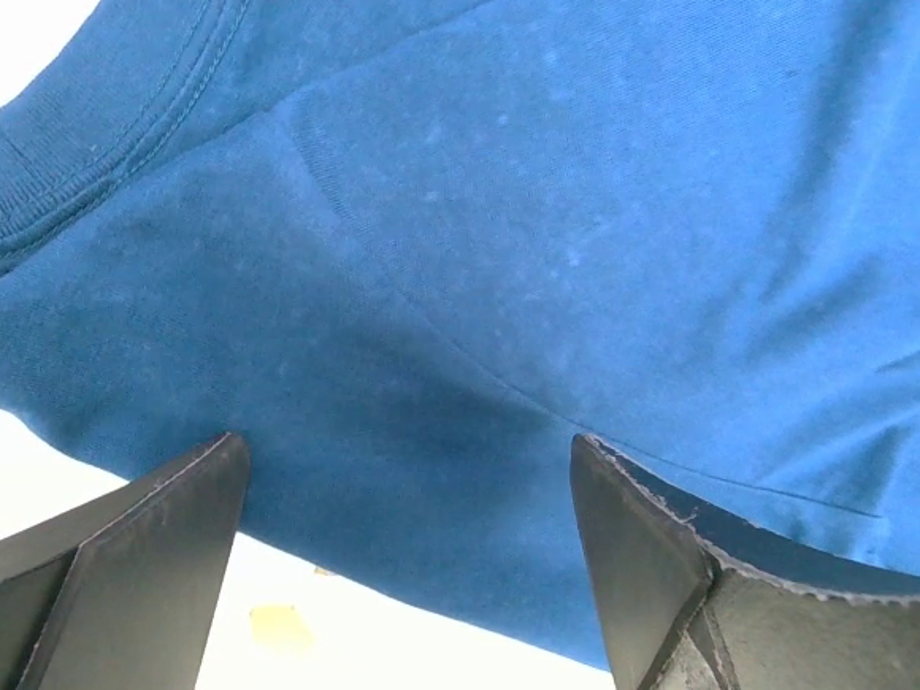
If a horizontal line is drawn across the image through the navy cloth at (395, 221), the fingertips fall below it.
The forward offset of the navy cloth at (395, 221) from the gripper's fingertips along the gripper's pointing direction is 3.5 cm.
